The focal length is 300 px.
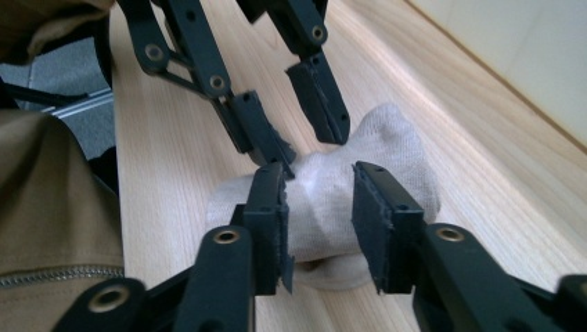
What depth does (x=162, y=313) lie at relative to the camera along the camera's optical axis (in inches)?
2.35

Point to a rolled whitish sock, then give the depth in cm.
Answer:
(326, 201), 10.4 cm

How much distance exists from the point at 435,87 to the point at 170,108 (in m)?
0.174

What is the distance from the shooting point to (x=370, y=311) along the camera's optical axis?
0.404ft

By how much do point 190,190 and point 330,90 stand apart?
0.093 m

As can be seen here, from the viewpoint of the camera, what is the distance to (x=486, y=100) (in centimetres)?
17.9

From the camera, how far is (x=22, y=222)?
0.548ft

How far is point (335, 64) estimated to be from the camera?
0.212 m

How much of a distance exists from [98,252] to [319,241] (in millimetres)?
138

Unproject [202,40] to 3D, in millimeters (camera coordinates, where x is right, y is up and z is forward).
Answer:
(-31, 44, 105)

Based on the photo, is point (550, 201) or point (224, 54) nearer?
point (550, 201)

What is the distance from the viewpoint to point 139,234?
0.506ft

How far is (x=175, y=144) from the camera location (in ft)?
0.612

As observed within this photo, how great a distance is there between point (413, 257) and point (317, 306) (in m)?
0.071

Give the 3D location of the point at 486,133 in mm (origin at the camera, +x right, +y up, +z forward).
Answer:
(107, 18, 166)

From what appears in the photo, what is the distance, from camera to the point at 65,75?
128.3 cm

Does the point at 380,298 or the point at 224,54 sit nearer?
the point at 380,298

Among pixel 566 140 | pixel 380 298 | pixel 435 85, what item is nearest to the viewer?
pixel 380 298
